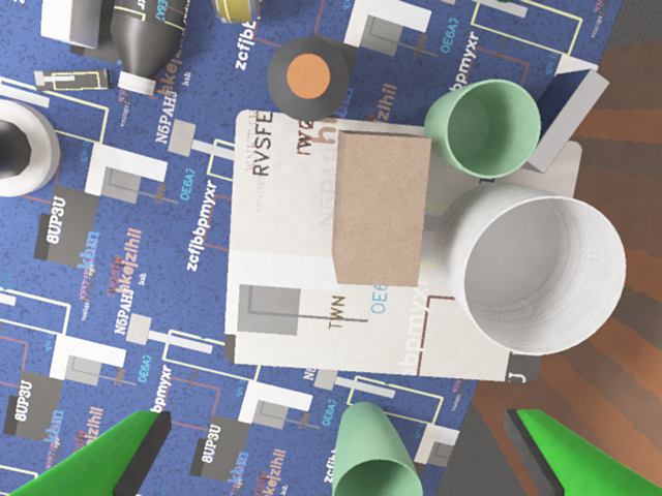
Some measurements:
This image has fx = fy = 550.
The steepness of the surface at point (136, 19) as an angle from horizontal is 5 deg.
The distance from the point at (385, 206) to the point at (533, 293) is 0.226 metres.
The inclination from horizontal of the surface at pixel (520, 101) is 89 deg.
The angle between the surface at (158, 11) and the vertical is 62 deg.
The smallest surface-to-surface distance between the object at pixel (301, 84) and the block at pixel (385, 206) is 0.018 metres.
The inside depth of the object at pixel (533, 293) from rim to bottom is 0.115 metres.
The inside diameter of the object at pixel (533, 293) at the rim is 0.135 metres.
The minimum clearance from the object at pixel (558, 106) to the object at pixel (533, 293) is 0.014 metres.
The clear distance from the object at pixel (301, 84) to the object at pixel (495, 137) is 0.082 metres.
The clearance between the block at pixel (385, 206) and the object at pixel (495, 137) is 0.011 metres.
